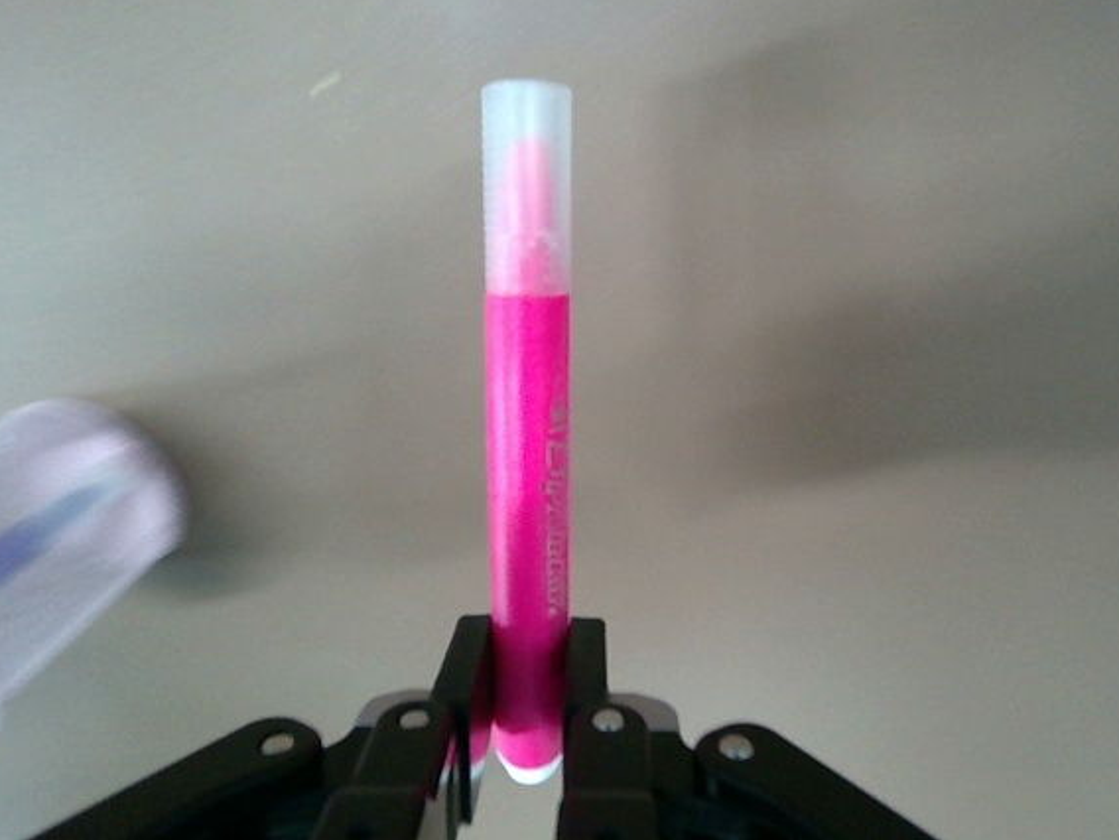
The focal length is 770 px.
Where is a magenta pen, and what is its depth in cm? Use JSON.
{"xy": [528, 424], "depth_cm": 13.5}
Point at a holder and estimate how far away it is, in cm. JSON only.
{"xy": [42, 553], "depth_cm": 25.2}
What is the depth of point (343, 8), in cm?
20.9
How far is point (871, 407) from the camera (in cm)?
23.1
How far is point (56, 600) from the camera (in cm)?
25.3
